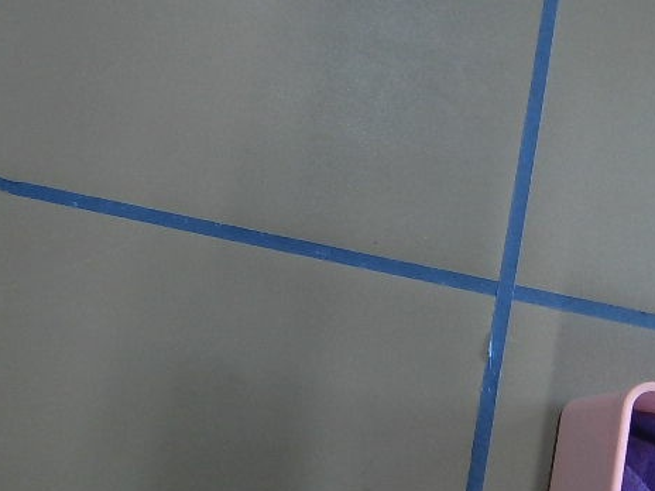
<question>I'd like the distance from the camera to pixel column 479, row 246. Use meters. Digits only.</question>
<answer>0.431</answer>
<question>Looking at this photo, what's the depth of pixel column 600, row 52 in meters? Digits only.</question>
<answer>0.460</answer>
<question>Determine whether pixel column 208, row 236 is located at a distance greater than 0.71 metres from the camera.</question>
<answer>No.</answer>
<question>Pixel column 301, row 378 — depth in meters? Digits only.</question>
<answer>0.410</answer>
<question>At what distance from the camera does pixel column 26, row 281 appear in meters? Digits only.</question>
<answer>0.419</answer>
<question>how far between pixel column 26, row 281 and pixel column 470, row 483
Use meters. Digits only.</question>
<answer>0.308</answer>
